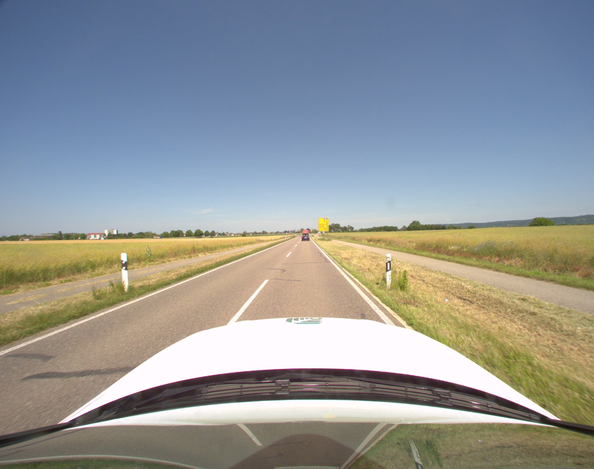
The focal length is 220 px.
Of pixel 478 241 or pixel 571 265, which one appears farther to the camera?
pixel 478 241

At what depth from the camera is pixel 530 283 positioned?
7.16 meters

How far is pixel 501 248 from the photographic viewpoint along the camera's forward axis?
11802mm

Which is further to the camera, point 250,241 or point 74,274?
point 250,241

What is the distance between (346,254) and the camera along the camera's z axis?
54.1ft

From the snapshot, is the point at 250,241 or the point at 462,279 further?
the point at 250,241

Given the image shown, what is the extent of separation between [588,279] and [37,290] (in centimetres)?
1885

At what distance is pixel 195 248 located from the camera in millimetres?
23498

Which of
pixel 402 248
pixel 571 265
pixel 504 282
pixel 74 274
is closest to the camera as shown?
pixel 504 282

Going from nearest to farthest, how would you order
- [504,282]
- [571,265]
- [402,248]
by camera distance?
[504,282] < [571,265] < [402,248]

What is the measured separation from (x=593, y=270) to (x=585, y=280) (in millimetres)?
1255

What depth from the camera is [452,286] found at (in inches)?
260

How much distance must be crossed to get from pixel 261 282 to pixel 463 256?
42.8 feet

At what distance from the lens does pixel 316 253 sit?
17241 millimetres

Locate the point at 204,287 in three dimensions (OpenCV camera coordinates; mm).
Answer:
(-2925, 1619, 6737)

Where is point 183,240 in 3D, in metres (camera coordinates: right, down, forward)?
(-14.45, 0.93, 27.25)

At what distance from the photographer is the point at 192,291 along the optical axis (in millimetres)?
6275

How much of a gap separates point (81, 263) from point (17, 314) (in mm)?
8102

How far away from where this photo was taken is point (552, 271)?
846 centimetres

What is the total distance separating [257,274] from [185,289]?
2760 mm

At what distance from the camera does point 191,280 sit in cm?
809

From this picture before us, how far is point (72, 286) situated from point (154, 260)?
842cm

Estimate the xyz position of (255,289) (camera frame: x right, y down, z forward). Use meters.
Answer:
(-1.32, 1.59, 6.38)
